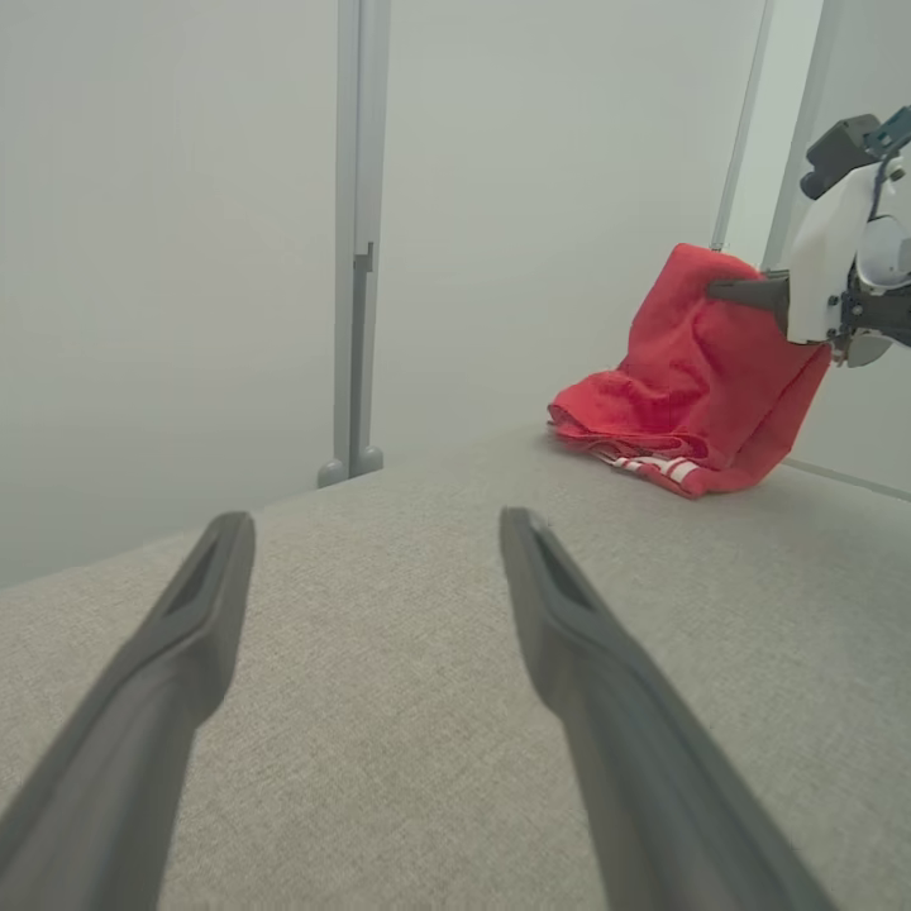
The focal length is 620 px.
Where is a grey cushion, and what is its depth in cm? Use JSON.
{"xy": [842, 658], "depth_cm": 26.8}
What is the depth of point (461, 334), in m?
0.87
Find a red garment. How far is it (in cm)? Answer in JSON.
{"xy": [690, 392], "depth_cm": 45.8}
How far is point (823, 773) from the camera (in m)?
0.21
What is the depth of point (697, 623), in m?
0.28
